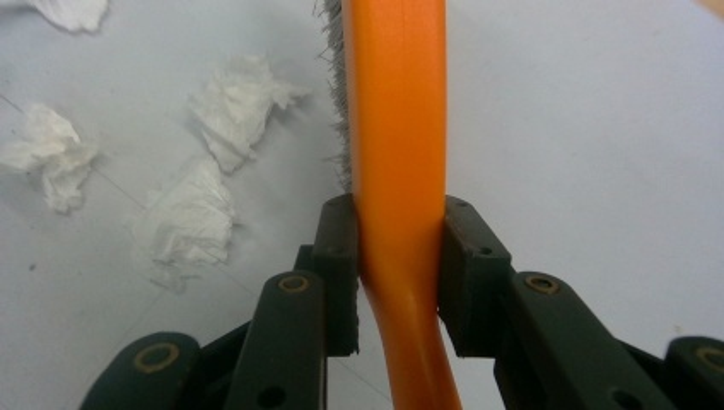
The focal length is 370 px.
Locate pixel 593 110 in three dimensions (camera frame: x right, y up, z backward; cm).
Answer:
(13.2, 5.4, -21.0)

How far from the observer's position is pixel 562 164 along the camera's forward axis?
0.659ft

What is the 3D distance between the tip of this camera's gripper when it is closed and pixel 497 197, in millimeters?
102

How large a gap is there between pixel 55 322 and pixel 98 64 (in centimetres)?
12.0

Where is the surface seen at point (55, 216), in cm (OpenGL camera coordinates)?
(-13.6, -0.5, -16.4)

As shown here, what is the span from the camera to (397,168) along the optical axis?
0.09 m

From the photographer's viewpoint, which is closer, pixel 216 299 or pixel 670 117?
pixel 216 299

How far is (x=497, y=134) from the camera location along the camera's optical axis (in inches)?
7.85

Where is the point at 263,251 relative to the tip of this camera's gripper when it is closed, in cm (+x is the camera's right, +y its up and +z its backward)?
(-5.4, -1.6, -6.0)

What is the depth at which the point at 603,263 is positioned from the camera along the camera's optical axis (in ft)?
0.64

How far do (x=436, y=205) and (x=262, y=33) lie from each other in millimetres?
154

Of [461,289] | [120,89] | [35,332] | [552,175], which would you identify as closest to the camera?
[461,289]

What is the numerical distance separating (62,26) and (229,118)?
97mm

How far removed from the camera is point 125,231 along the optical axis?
0.17m

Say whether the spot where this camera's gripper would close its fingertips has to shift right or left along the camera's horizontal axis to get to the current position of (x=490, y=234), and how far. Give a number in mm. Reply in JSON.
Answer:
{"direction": "right", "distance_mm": 20}

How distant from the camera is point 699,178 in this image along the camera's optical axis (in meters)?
0.21

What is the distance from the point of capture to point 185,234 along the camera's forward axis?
16.0 centimetres

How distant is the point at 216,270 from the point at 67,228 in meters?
0.07

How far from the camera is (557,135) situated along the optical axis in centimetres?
20.4

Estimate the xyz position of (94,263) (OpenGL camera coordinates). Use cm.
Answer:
(-11.8, -2.6, -16.2)

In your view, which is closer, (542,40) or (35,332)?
(35,332)

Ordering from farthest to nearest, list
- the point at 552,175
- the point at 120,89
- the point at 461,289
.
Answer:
the point at 552,175
the point at 120,89
the point at 461,289

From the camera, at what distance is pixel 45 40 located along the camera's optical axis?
178mm

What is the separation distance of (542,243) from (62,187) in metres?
0.23

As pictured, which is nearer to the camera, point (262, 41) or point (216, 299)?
point (216, 299)

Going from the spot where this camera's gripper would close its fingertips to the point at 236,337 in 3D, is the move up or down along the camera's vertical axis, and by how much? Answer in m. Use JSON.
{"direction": "down", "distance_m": 0.018}

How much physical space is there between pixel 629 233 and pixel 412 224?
0.17 m
